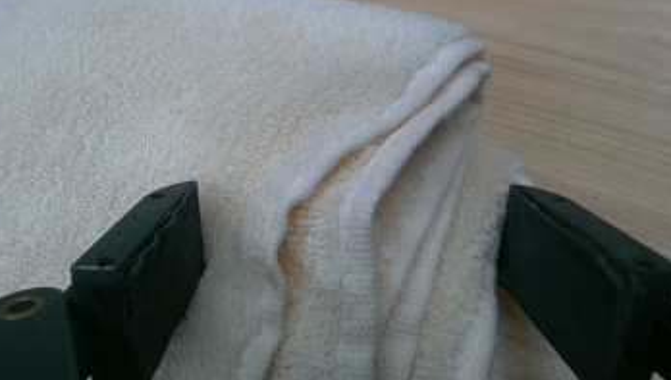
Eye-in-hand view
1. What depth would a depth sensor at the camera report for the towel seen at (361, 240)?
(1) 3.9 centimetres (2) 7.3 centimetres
(2)
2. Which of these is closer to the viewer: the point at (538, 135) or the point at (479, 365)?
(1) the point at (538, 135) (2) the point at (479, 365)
(2)
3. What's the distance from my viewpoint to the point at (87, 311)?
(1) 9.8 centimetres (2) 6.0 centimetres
(2)
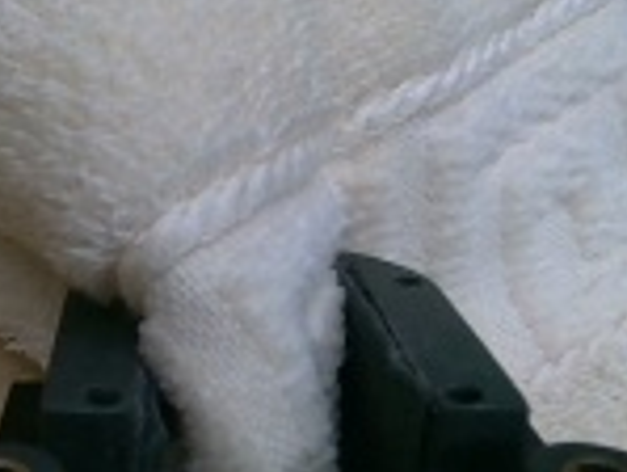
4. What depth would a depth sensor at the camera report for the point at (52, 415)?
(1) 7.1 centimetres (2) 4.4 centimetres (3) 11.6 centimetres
(1)
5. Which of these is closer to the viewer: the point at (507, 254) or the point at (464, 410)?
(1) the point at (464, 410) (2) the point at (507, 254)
(1)
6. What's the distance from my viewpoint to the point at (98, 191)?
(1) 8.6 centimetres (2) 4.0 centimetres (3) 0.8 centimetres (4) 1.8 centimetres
(1)
